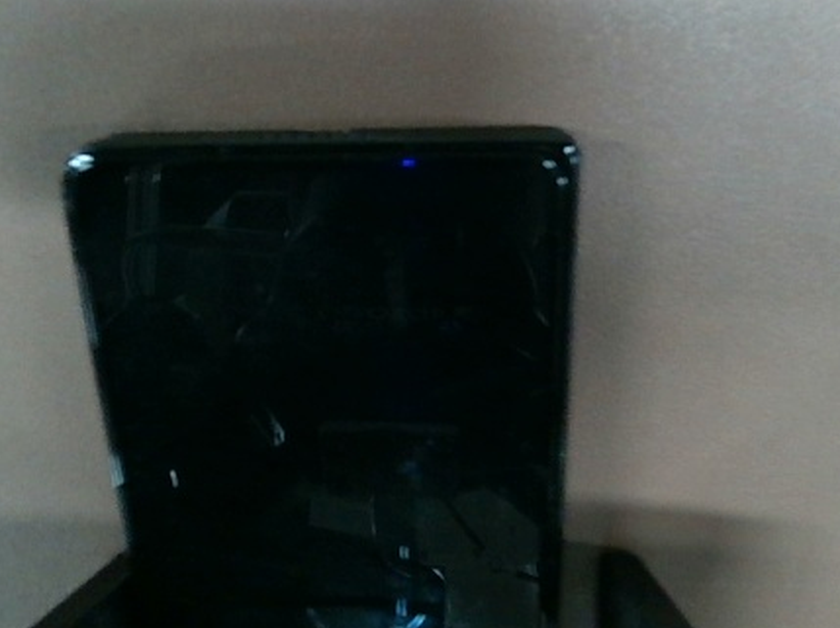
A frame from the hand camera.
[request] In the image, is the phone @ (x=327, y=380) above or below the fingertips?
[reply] Above.
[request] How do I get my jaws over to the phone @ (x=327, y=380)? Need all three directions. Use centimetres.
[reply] 0.5 cm left; 5.1 cm up; 4.8 cm back.
